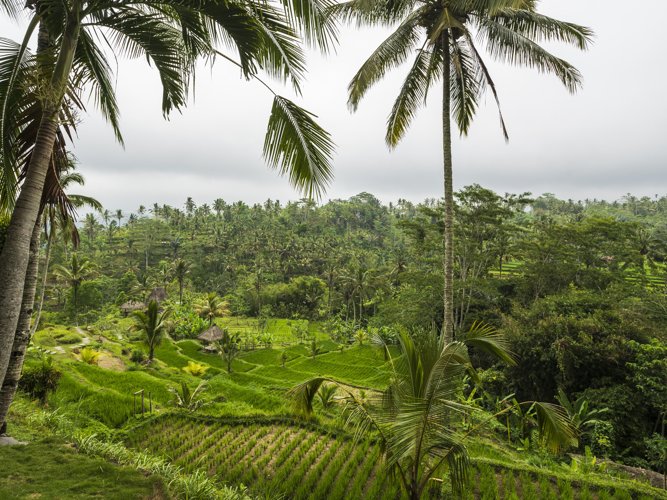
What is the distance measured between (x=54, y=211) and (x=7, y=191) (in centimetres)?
313

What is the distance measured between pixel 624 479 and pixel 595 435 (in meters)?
2.75

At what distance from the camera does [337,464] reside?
21.2ft

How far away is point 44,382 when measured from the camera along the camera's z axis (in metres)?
7.61

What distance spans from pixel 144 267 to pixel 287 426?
46.2 m

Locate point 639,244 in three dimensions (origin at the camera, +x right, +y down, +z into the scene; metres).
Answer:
(24.35, -0.39, 27.07)

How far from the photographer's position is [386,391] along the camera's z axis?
4278mm

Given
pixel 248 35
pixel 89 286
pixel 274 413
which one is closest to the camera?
pixel 248 35

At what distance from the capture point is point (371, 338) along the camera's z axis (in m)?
5.51

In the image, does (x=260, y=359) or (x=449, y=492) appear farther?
(x=260, y=359)

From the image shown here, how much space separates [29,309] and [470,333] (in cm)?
650

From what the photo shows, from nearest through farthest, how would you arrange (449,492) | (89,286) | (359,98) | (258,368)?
1. (449,492)
2. (359,98)
3. (258,368)
4. (89,286)

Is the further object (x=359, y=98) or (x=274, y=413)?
(x=274, y=413)

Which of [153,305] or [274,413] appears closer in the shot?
[274,413]

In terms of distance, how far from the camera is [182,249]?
50.2 metres

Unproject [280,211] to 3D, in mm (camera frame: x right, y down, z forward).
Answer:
(-11416, -8297, 71021)

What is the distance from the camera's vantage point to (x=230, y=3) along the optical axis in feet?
7.89

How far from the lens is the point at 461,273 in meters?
20.0

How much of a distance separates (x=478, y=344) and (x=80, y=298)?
3391cm

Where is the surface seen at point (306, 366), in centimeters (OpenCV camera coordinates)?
(-188, 784, 2240)

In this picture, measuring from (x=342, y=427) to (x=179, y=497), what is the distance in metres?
4.61

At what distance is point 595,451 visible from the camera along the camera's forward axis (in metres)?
9.12

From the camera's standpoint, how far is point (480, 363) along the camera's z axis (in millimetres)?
17669
